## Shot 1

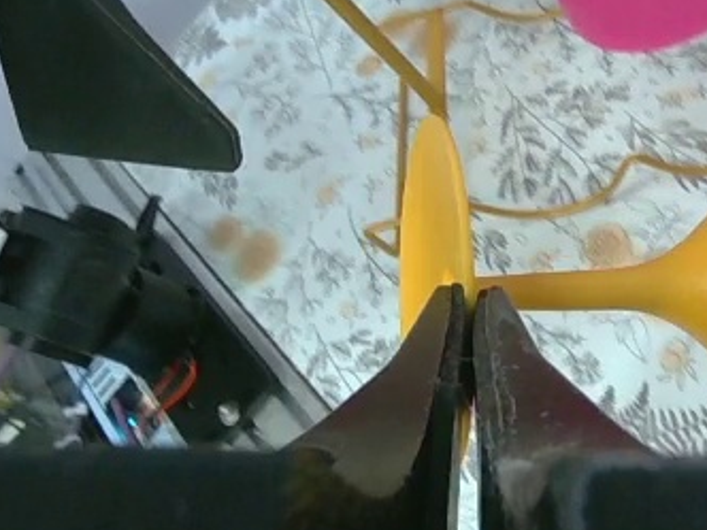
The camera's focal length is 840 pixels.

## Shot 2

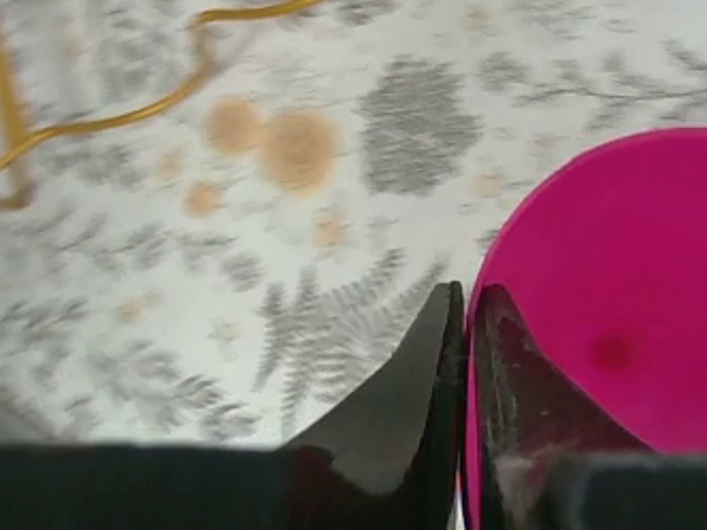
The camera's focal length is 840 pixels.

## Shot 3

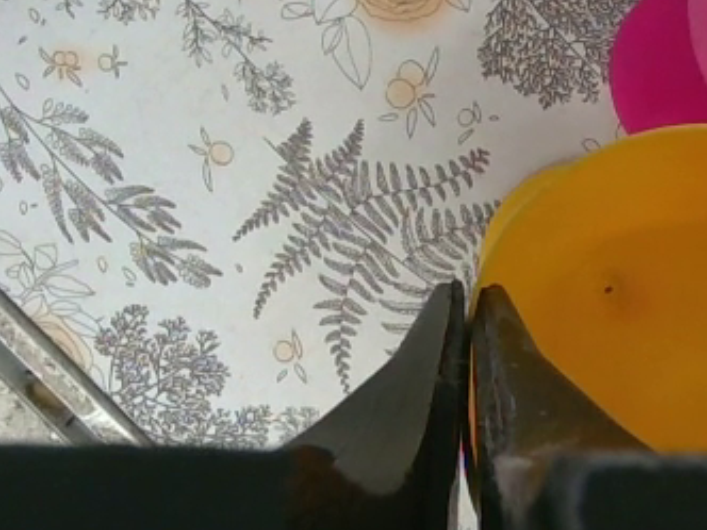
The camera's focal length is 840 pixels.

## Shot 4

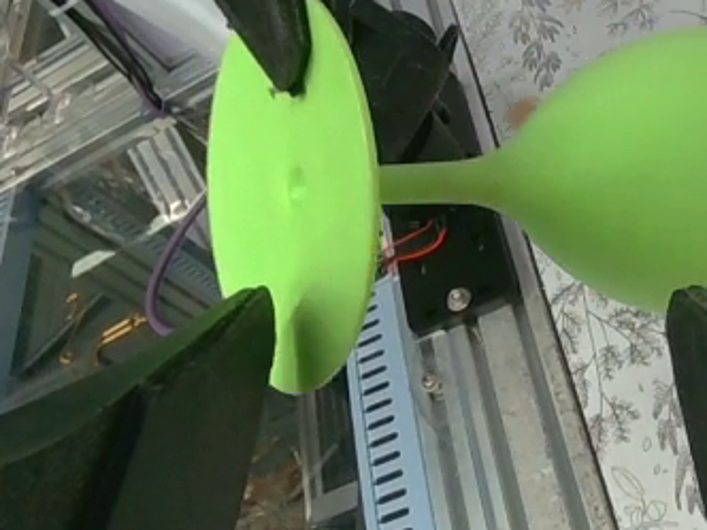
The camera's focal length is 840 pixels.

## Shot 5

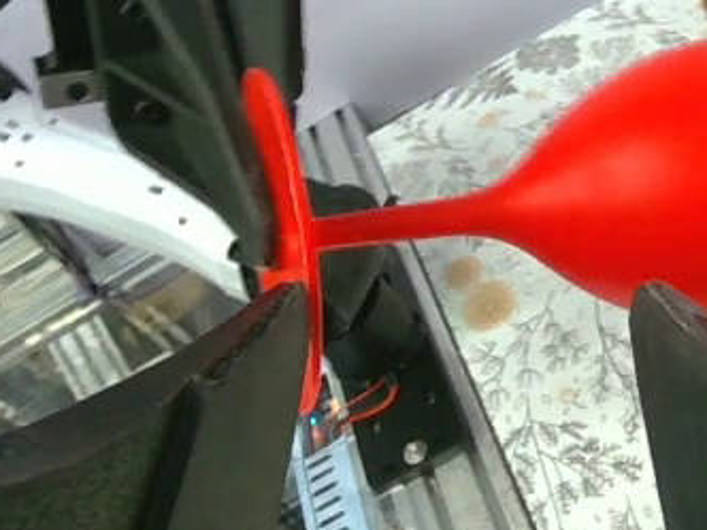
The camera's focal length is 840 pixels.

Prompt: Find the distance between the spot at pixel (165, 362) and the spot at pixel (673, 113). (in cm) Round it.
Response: 13

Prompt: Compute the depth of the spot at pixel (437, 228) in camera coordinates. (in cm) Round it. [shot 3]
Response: 29

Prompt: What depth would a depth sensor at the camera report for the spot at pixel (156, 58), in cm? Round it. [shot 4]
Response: 80

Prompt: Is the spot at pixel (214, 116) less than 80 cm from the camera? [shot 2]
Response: yep

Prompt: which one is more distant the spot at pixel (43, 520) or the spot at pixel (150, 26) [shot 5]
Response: spot at pixel (150, 26)

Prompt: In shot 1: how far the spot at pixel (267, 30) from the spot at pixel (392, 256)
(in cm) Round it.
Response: 27

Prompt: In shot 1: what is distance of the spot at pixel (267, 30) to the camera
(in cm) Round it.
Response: 70

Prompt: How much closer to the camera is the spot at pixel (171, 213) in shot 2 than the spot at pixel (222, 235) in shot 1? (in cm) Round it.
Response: 21

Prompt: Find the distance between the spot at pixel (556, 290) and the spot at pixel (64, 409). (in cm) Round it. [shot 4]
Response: 40

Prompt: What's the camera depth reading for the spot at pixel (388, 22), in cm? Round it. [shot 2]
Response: 37

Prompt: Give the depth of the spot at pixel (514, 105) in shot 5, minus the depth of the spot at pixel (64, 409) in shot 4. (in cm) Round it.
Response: 59

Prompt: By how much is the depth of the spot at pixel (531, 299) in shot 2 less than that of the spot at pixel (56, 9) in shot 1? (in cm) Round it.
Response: 8

